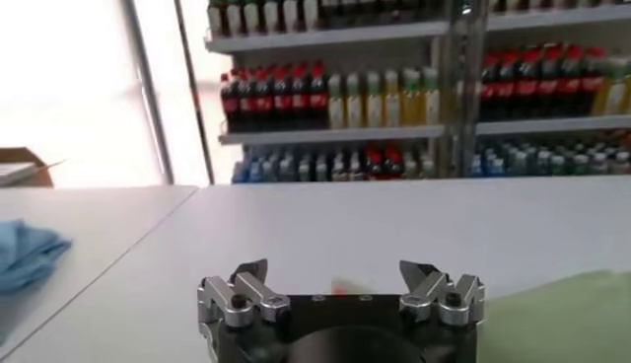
**Question:** Need to know if point x=73, y=231 is further from the camera than the green shirt near x=571, y=316. Yes or no?
**Answer:** yes

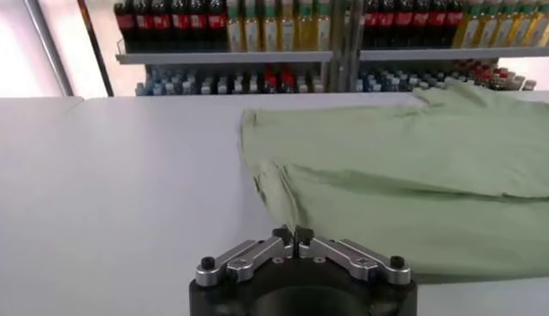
**Question:** Need to know if point x=361, y=229 is further from the camera than the shirt near x=388, y=172. Yes or no?
**Answer:** no

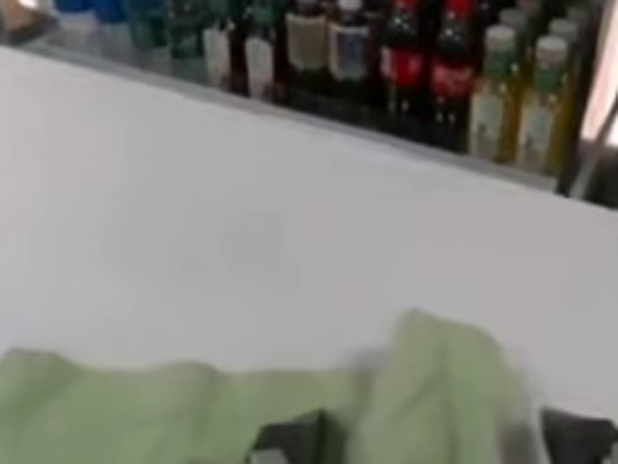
**Question:** Need to know if the green cloth near x=423, y=378 is further from the camera than point x=558, y=136. Yes or no?
**Answer:** no

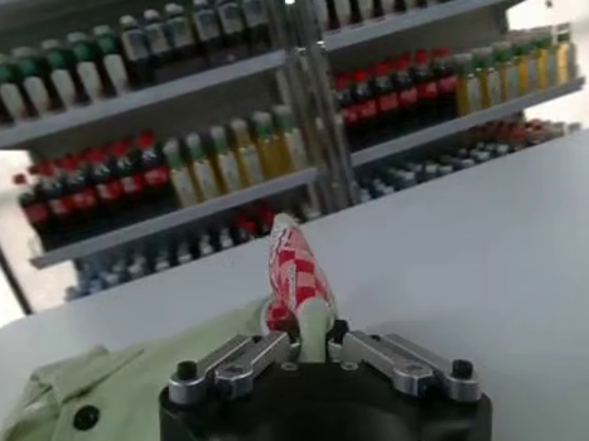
**Question:** Need to know if point x=443, y=30 is further from the camera than point x=186, y=258. Yes or no?
**Answer:** yes

